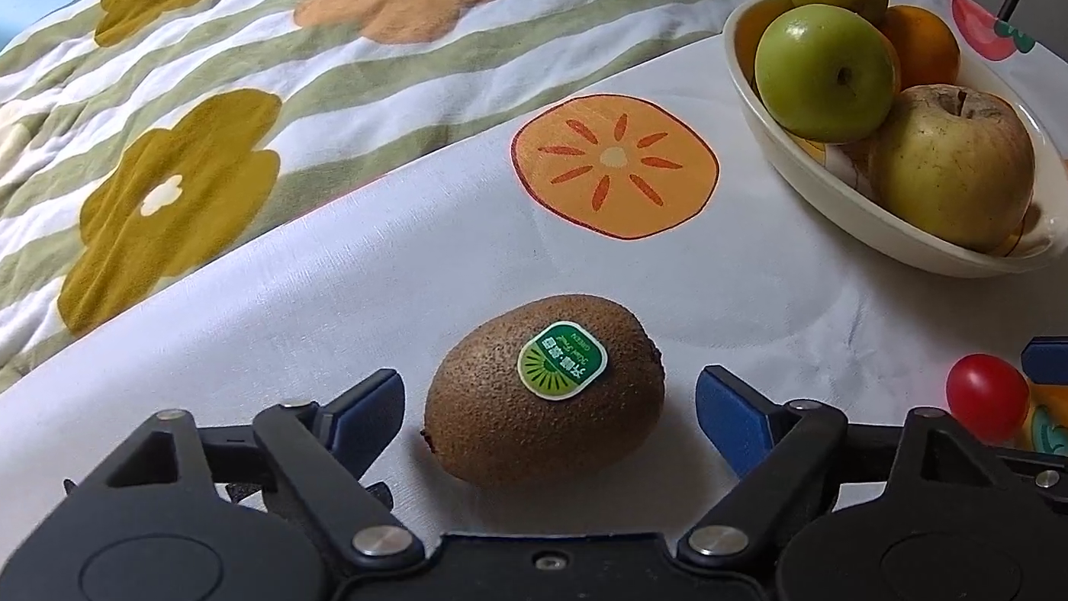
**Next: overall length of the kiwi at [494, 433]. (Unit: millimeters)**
roughly 62 mm

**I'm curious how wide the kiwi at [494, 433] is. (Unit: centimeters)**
roughly 4 cm

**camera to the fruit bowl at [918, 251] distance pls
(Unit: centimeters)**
roughly 17 cm

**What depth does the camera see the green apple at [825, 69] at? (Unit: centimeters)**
roughly 17 cm

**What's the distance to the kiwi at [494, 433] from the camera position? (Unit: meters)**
roughly 0.13 m

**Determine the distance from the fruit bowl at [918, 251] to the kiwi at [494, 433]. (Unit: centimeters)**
roughly 16 cm

